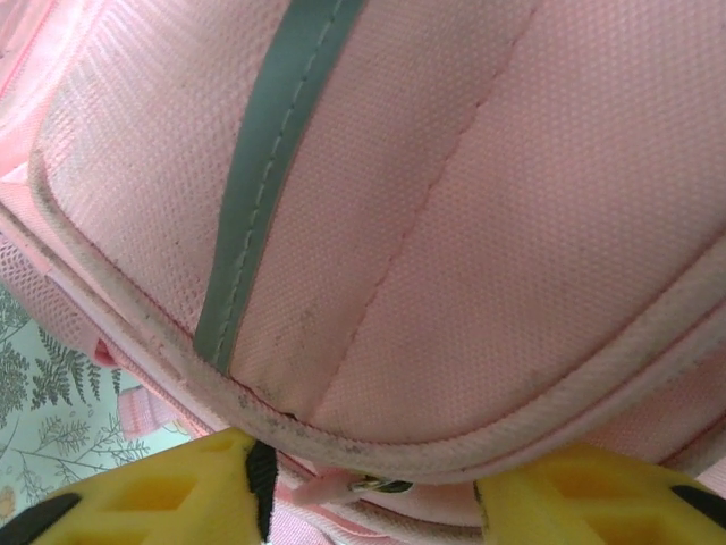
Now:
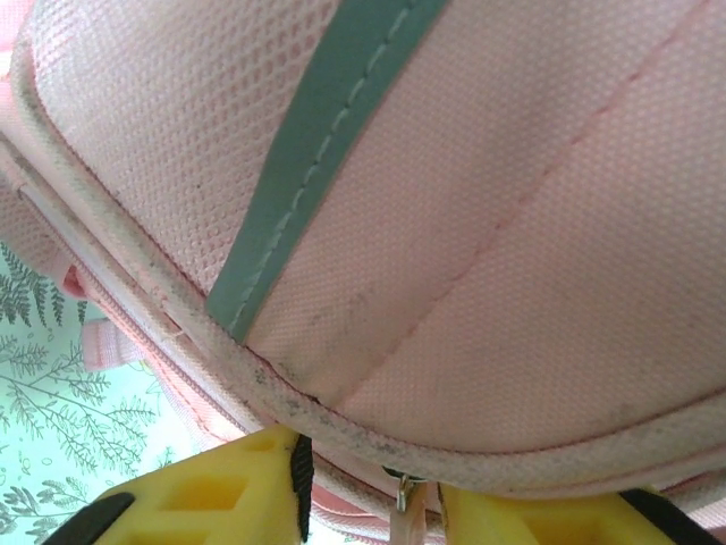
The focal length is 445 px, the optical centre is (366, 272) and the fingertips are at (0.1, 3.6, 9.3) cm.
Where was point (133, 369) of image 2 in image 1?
[168, 431]
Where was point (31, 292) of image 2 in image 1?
[69, 372]
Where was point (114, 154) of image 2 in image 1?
[110, 228]
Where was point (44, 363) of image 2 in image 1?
[87, 438]
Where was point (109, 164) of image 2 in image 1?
[108, 237]
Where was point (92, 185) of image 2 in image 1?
[96, 257]
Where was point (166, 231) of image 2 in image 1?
[157, 286]
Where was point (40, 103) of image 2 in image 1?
[52, 197]
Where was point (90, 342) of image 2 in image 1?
[126, 411]
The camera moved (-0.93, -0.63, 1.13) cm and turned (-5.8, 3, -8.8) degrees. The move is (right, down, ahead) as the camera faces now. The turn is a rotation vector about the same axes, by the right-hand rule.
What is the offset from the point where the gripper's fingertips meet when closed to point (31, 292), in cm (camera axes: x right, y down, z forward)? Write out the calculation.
In image 1: (69, 372)
Lens distortion: small, but the point shifts too little to triangulate reliably
Estimated depth ≈ 25.9 cm
Right of the camera ≈ -19.8 cm
Down from the camera ≈ 1.2 cm
Offset = (right, down, depth) − fingertips = (-19.8, 1.2, 25.9) − (0.1, 3.6, 9.3) = (-19.9, -2.4, 16.6) cm
If I closed now, would that point be between the fingertips? no
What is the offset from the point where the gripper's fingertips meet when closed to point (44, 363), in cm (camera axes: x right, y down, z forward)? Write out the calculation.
In image 1: (87, 438)
Lens distortion: small, but the point shifts too little to triangulate reliably
Estimated depth ≈ 25.1 cm
Right of the camera ≈ -18.4 cm
Down from the camera ≈ 5.3 cm
Offset = (right, down, depth) − fingertips = (-18.4, 5.3, 25.1) − (0.1, 3.6, 9.3) = (-18.5, 1.7, 15.8) cm
If I closed now, would that point be between the fingertips? no
